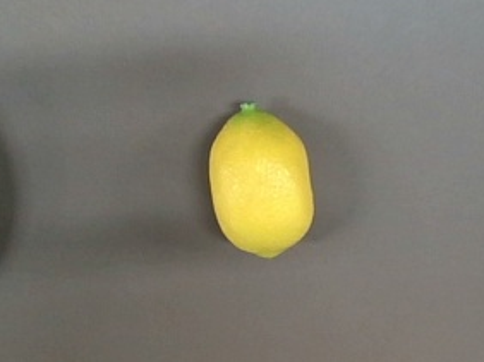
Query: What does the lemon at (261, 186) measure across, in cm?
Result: 5.5 centimetres.
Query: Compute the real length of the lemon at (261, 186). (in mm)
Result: 93 millimetres.
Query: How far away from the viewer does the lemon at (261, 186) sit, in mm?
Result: 373 millimetres.
